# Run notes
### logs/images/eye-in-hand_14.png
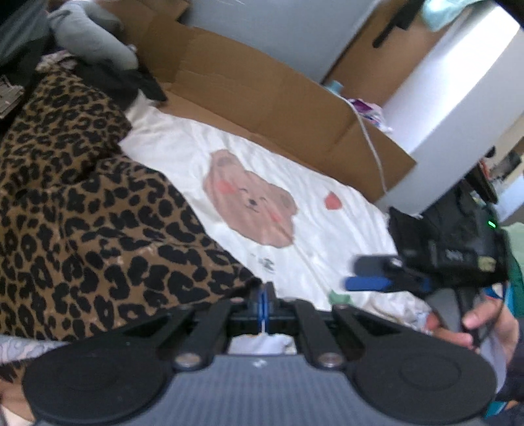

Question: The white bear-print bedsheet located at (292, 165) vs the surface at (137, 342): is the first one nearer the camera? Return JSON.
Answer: {"answer": false}

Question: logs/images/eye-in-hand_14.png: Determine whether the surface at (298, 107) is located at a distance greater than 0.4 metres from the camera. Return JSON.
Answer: {"answer": true}

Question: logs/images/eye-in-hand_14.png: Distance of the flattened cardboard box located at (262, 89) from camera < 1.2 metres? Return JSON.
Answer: {"answer": true}

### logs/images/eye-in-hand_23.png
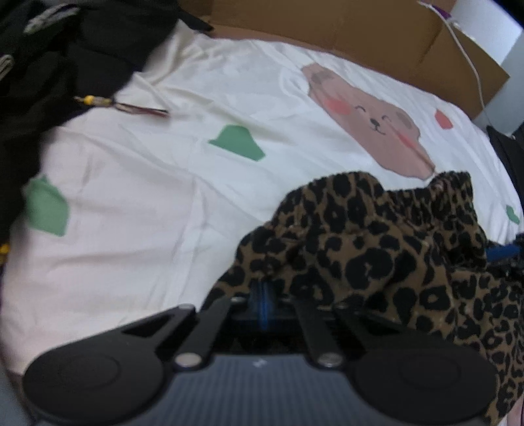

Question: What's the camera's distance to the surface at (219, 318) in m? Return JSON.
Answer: {"answer_m": 0.086}

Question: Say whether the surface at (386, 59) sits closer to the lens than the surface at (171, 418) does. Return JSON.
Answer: {"answer": false}

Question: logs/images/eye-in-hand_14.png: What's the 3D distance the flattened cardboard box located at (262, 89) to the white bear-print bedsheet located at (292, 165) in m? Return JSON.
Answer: {"answer_m": 0.212}

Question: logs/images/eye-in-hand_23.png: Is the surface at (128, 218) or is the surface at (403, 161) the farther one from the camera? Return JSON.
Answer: {"answer": "surface at (403, 161)"}

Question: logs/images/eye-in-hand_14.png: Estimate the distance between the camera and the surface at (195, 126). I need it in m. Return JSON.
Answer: {"answer_m": 0.500}

